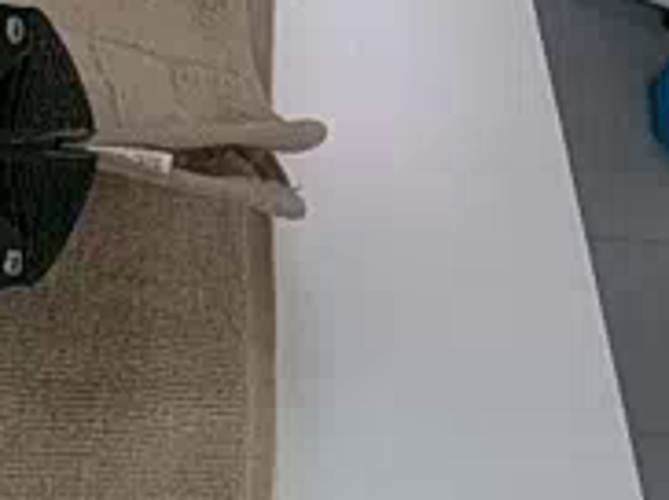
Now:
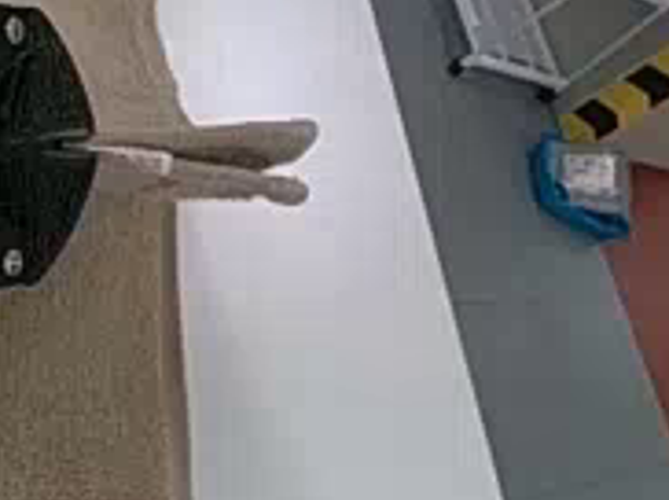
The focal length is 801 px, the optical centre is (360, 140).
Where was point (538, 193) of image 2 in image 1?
[656, 124]
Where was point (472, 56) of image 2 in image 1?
out of view
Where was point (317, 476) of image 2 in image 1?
[422, 433]
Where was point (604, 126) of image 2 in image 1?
out of view
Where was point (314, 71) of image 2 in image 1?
out of view
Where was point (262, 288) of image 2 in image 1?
[367, 209]
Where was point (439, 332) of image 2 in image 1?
[570, 273]
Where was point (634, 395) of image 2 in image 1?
out of view
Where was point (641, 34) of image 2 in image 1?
out of view
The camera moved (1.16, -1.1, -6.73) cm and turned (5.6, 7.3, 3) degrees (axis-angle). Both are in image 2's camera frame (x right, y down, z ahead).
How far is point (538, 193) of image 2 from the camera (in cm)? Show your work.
In image 1: (656, 124)
Lens distortion: small
Without the rotation = (656, 124) rotated by (-5.6, -7.3, -3) degrees = (546, 189)
Shift in x = 546 - 538 = 8 px, too small to triangulate
Depth by eye ~ 211.6 cm
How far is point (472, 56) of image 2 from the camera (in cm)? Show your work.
In image 1: out of view, so can't triangulate
Depth by eye ~ 212.2 cm
